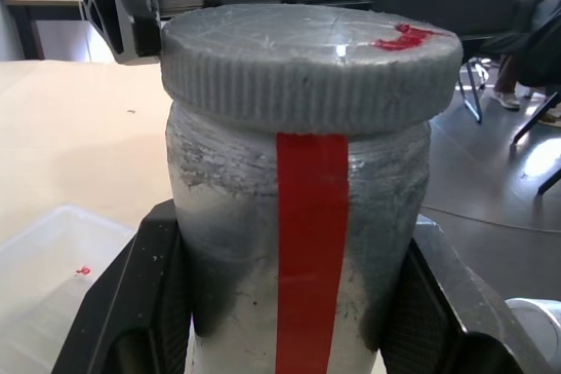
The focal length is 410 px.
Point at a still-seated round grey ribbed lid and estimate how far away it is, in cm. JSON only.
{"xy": [288, 68], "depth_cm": 5.2}
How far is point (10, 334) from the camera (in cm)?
20.4
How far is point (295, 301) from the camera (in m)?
0.065
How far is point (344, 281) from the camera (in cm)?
6.4
